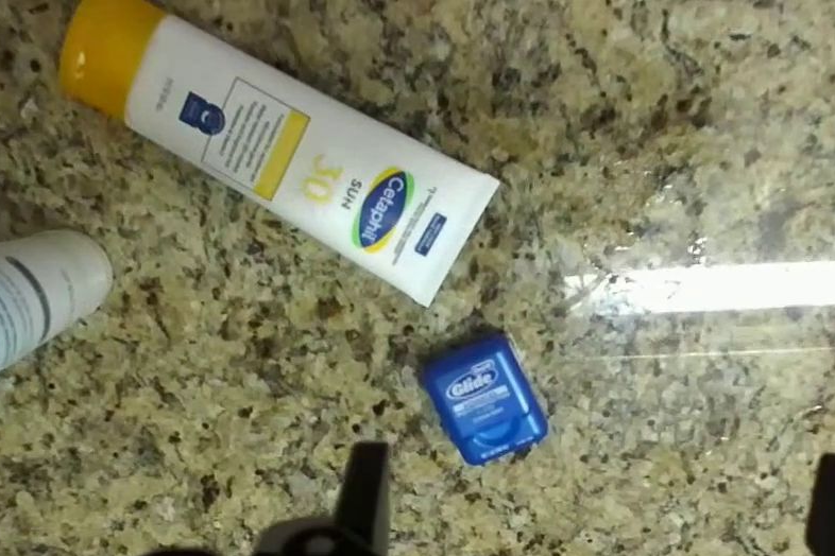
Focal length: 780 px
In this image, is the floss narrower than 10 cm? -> Yes.
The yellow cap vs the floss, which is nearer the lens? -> The yellow cap.
